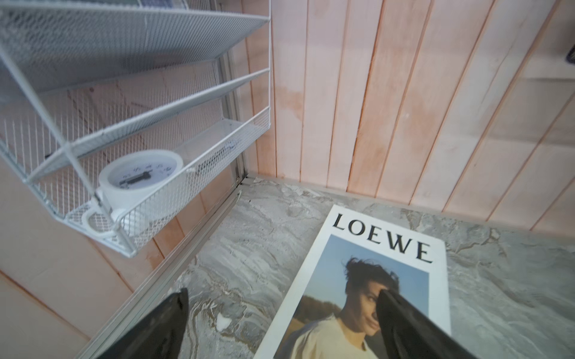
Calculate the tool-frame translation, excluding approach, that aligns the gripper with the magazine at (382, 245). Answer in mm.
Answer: 147 to the right; 121 down
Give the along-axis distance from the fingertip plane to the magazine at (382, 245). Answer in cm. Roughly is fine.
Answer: 16
